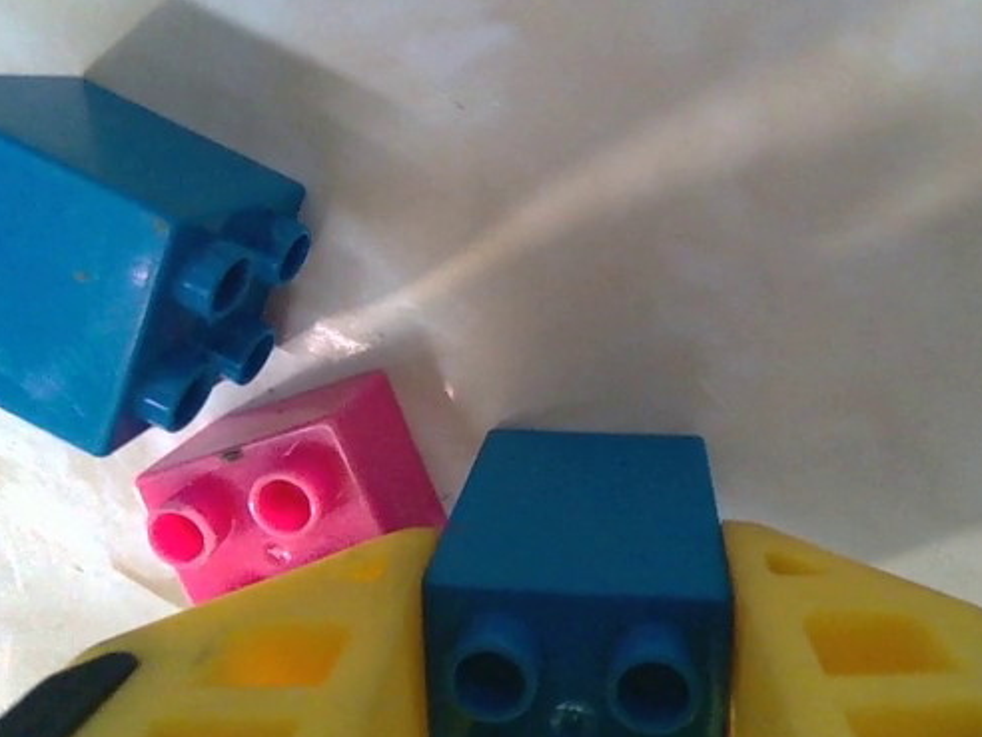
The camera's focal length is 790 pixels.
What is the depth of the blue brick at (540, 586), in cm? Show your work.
True size ≈ 3.0 cm
Edges: (426, 586), (729, 586)
Apparent size = 729 - 426 = 303 px
Distance = focal length * true size / apparent size = 790 * 3.0 / 303 = 7.8 cm
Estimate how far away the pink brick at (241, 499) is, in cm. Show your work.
True size ≈ 3.6 cm
Edges: (148, 529), (414, 445)
Apparent size = sqrt((414 - 148)^2 + (529 - 445)^2) = 279 px
Distance = focal length * true size / apparent size = 790 * 3.6 / 279 = 10.2 cm
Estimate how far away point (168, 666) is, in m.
0.062
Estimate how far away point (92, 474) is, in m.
0.129
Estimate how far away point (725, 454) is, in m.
0.114
